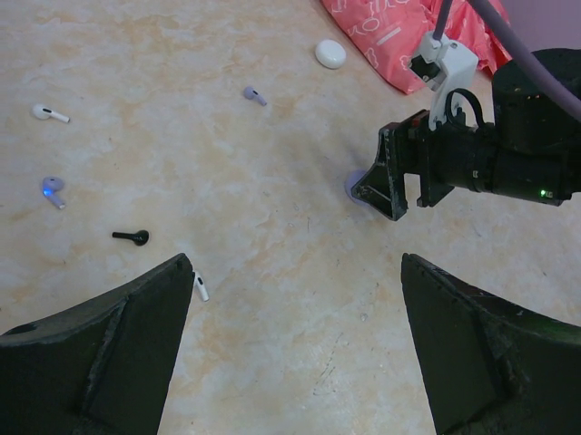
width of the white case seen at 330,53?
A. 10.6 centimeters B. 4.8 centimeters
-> B.
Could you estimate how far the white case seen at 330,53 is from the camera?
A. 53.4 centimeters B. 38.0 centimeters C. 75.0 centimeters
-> A.
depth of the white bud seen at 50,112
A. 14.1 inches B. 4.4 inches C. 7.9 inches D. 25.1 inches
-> A.
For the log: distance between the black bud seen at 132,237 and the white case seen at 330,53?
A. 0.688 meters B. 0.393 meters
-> B.
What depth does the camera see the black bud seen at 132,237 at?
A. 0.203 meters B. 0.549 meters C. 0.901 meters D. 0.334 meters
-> D.
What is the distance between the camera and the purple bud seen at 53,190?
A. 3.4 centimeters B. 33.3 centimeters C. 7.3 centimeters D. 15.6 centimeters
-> B.
